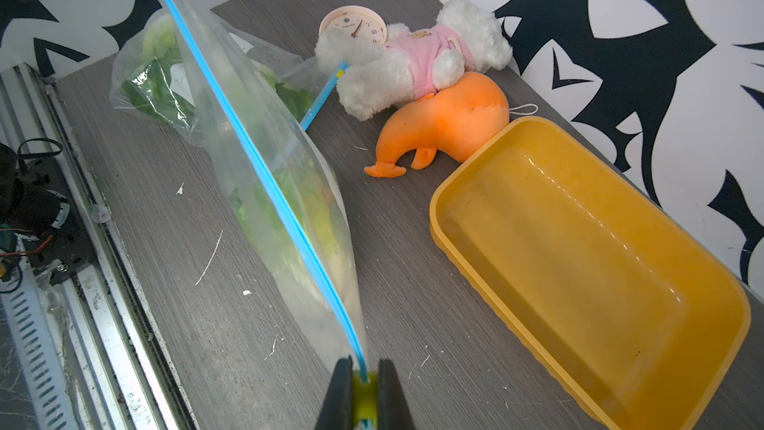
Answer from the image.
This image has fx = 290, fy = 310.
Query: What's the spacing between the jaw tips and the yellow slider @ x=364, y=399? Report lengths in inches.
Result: It measures 0.4 in.
